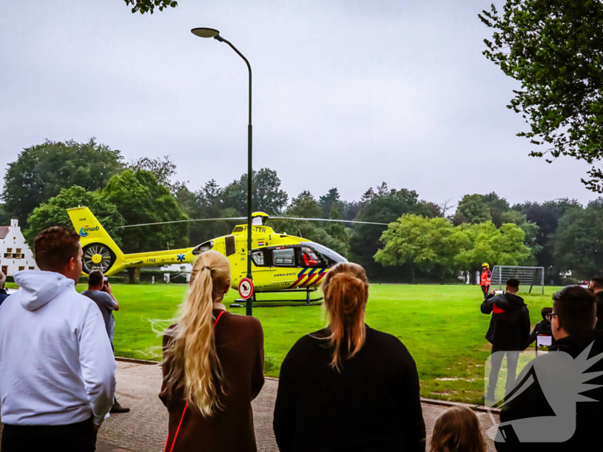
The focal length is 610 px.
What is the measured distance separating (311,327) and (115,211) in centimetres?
4697

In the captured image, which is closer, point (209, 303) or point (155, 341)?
point (209, 303)

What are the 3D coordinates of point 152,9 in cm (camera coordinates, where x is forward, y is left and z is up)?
(916, 226, 327)

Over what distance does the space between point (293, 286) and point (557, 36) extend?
14.5 m

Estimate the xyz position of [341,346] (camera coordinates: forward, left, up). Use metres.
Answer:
(2.78, -0.18, -0.54)

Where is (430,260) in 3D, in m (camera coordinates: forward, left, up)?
(79.96, -16.54, -4.38)

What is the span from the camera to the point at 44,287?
3.04 metres

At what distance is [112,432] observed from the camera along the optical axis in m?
7.32

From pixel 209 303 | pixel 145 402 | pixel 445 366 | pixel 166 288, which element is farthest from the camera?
pixel 166 288

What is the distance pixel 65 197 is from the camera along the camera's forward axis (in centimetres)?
6119

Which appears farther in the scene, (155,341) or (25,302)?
(155,341)

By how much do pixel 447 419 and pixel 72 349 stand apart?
190 cm

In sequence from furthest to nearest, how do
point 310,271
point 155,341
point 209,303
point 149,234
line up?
point 149,234 > point 310,271 > point 155,341 > point 209,303

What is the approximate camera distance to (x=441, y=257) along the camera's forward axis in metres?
80.8

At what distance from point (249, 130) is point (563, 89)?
27.5 ft

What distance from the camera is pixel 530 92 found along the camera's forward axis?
17756 millimetres

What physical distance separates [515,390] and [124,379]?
965cm

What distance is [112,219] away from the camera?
204 ft

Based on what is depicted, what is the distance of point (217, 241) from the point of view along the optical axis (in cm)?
2681

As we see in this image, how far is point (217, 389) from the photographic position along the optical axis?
2.96 meters

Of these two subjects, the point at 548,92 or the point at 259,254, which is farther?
the point at 259,254

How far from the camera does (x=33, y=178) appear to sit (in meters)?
77.2

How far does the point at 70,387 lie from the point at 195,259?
0.90 meters
